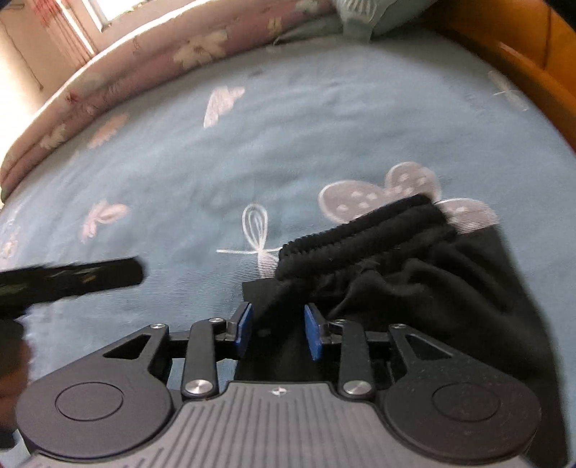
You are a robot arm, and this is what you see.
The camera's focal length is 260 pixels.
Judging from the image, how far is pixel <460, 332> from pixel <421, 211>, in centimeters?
It's about 7.2 cm.

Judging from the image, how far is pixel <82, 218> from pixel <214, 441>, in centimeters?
It's about 45.9 cm.

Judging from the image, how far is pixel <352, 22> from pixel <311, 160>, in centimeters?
It's about 42.8 cm.

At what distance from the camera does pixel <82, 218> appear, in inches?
Roughly 14.1 in.

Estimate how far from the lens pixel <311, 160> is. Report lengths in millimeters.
The depth is 271 mm.

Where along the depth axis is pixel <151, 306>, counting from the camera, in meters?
About 0.229 m.

